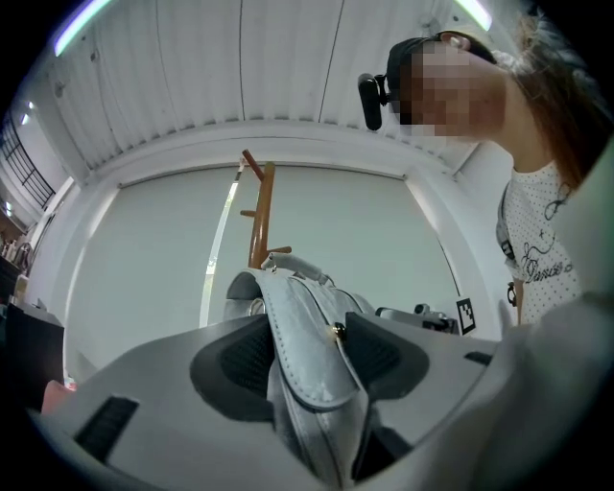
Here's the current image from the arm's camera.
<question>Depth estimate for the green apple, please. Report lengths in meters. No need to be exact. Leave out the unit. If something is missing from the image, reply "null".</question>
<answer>null</answer>
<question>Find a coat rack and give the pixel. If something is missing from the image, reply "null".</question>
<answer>x=258, y=216</answer>
